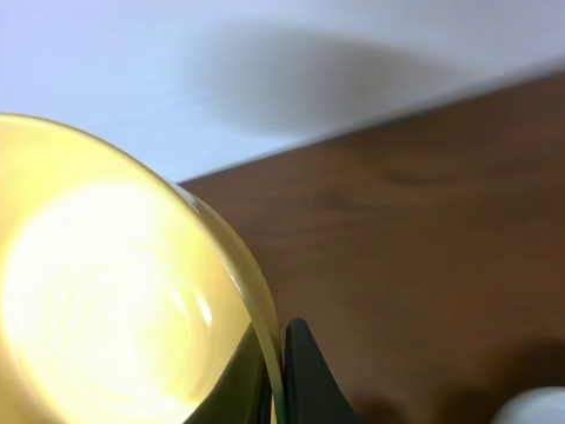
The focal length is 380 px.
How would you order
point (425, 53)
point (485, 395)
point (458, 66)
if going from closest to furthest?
point (485, 395), point (425, 53), point (458, 66)

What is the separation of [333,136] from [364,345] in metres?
0.251

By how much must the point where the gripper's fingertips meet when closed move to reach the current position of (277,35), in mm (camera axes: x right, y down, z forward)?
(-3, -194, 249)

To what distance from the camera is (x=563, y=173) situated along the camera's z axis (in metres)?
0.401

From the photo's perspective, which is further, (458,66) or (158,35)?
(458,66)

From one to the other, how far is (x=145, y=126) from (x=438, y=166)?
0.338 metres

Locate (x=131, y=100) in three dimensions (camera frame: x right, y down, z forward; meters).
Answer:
(-0.159, -0.117, 0.395)

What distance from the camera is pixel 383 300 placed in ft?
1.340

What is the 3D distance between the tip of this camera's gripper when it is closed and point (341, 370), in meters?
0.335

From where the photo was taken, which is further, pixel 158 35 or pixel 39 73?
pixel 39 73

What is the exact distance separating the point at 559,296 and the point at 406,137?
0.742ft

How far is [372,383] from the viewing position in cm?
38.5

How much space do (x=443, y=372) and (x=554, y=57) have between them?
0.359 metres

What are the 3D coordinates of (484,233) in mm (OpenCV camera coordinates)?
(211, 23, 403)

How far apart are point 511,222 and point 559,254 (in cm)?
5.2

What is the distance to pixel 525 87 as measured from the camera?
0.442m

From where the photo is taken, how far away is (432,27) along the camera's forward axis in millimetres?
359

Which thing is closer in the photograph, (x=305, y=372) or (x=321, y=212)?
(x=305, y=372)

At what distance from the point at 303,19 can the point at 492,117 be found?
0.838 feet

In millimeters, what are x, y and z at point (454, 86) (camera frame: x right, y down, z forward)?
(195, -142, 434)

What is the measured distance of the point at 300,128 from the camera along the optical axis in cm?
46.3

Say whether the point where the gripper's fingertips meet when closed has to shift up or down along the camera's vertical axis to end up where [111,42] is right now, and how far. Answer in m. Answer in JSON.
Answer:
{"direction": "up", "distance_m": 0.186}

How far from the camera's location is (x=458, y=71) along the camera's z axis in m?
0.413

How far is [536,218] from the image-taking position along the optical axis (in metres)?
0.393

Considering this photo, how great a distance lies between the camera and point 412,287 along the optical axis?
0.405 meters

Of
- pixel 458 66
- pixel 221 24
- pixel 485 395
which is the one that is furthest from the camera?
pixel 458 66

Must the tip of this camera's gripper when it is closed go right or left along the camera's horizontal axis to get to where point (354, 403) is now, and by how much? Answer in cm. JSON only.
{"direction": "right", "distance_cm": 7.5}
